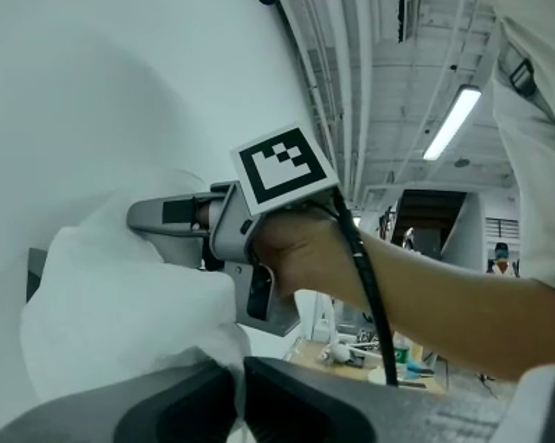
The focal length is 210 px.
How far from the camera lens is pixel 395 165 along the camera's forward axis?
308.1cm

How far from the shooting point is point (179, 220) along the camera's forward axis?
0.536ft

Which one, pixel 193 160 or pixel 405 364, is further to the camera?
pixel 405 364

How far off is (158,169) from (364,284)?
292mm

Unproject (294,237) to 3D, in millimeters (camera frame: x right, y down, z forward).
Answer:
(13, 12, 155)

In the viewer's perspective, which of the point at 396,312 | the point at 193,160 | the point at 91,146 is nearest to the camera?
the point at 396,312

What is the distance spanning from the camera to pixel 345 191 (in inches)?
140.29

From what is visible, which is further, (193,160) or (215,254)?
(193,160)

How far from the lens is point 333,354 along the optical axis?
113.4cm

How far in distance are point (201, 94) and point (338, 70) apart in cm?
159.4

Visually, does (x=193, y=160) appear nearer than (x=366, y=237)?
No

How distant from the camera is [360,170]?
9.194ft

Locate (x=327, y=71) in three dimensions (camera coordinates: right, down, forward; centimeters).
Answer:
(41.7, -114.6, 149.9)

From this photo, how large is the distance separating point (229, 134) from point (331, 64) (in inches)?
59.06

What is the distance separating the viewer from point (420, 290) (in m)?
0.13

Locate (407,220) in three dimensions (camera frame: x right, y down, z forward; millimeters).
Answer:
(2452, -56, 3838)

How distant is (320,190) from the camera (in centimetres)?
13.7

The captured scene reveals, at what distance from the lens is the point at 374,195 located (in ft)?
12.79

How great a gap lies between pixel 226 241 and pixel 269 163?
0.06 meters

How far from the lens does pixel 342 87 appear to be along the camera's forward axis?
60.27 inches

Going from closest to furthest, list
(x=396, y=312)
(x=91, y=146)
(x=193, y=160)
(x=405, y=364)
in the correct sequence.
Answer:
(x=396, y=312), (x=91, y=146), (x=193, y=160), (x=405, y=364)

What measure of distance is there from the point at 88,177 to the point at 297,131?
0.22 m

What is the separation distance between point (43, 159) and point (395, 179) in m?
4.04
